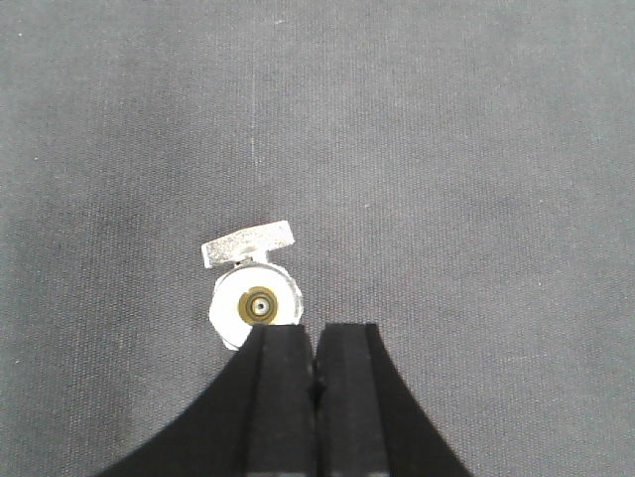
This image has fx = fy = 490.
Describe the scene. A small, shiny metal fitting with a round body, a brass-coloured centre and a flat tab lies on a dark grey, fabric-like surface. Black gripper fingers reach in from the bottom of the view. The rest of the surface is empty.
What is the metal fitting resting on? The metal fitting is on a dark grey, fabric-like surface.
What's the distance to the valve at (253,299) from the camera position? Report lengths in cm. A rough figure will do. 22
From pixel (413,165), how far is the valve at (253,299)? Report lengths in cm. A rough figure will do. 14
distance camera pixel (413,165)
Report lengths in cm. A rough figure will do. 31
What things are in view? A round metal fitting, a dark grey surface, black gripper fingers
